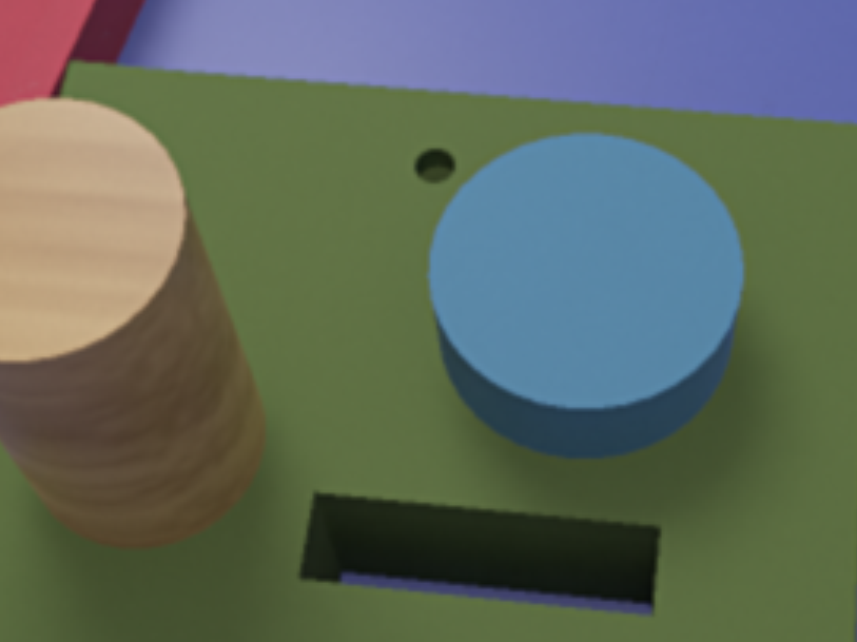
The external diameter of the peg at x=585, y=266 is 43 mm.
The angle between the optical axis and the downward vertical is 28°.
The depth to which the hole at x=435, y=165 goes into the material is 5 mm.
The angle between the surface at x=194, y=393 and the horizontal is 90°.
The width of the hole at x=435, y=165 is 6 mm.
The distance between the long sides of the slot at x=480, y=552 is 13 mm.
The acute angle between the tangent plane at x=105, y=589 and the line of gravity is 90°.
